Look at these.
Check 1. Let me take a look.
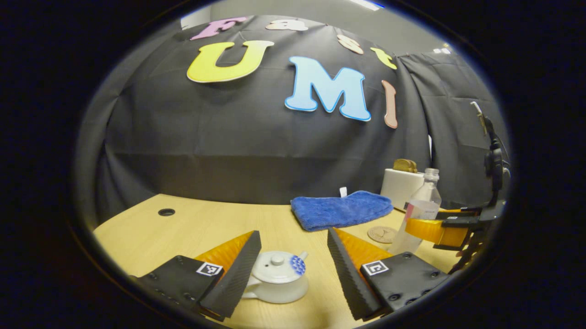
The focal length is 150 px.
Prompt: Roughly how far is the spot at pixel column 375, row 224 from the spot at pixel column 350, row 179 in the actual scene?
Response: 25.2 centimeters

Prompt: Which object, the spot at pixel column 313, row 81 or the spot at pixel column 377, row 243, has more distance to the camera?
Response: the spot at pixel column 313, row 81

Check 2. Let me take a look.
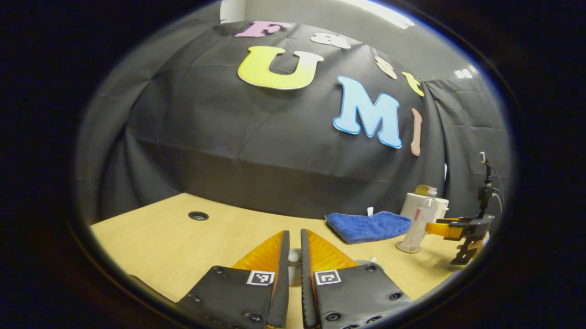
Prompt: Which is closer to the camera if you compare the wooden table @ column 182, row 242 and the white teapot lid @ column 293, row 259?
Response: the white teapot lid

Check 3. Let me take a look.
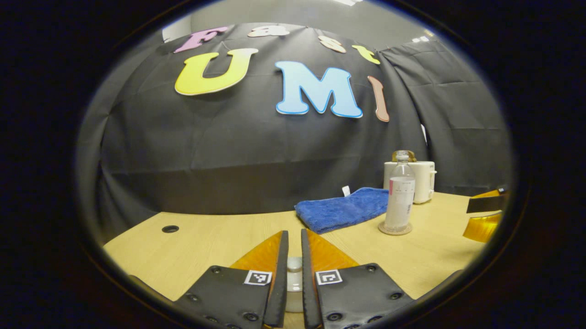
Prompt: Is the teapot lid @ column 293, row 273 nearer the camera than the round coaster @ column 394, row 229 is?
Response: yes

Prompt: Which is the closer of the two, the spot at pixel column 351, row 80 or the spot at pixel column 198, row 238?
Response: the spot at pixel column 198, row 238

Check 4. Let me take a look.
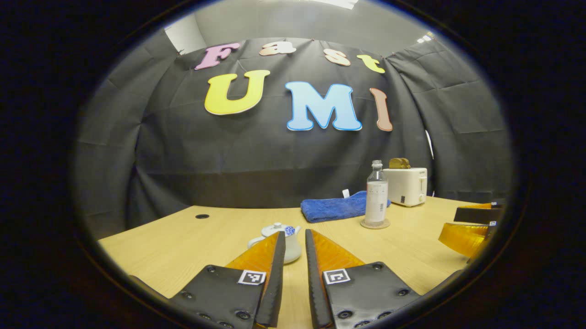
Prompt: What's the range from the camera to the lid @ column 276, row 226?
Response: 26.2 centimeters

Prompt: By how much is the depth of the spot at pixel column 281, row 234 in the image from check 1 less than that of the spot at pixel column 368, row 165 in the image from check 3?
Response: 26.7 centimeters

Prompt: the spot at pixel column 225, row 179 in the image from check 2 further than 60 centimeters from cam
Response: no

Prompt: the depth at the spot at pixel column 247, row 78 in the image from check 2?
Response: 44.6 centimeters

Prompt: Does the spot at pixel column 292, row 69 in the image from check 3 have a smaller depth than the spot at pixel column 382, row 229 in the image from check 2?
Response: no

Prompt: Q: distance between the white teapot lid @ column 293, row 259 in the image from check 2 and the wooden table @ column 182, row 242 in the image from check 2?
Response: 27.0 centimeters

